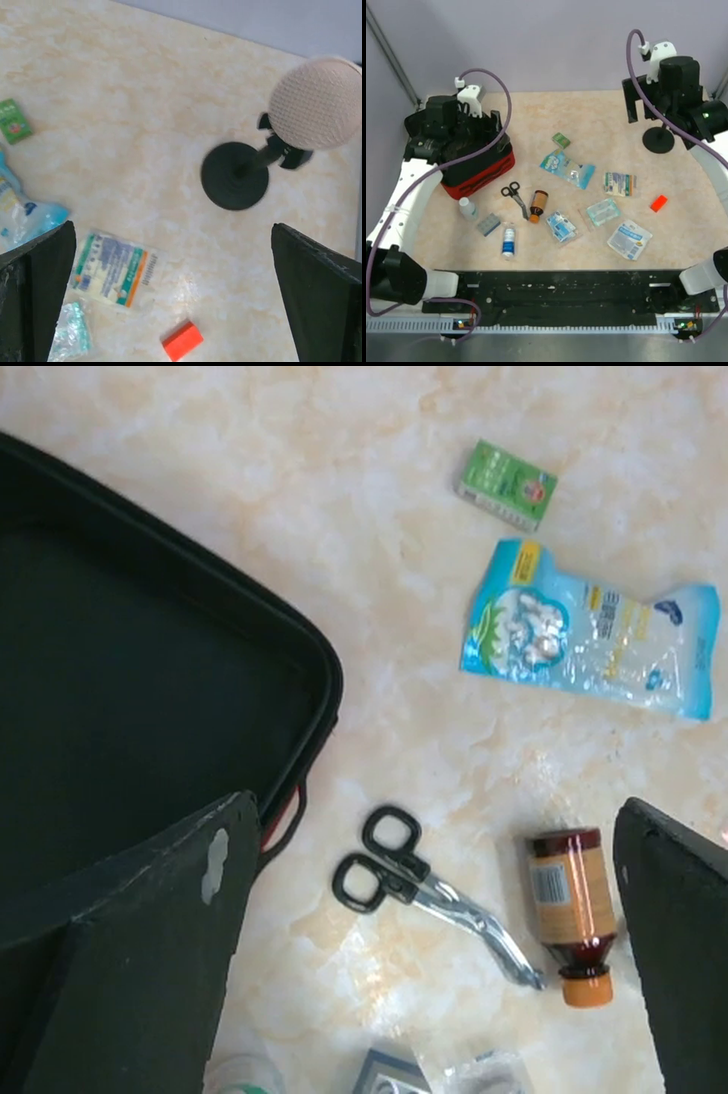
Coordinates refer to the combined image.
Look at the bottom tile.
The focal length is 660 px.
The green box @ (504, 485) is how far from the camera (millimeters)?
420 millimeters
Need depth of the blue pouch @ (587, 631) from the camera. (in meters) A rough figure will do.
0.41 meters
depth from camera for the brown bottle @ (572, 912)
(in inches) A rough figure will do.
14 inches
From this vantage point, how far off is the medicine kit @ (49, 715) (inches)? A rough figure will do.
14 inches
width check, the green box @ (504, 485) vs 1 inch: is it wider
yes
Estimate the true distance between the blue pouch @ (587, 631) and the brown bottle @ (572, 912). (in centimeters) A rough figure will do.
17 centimeters
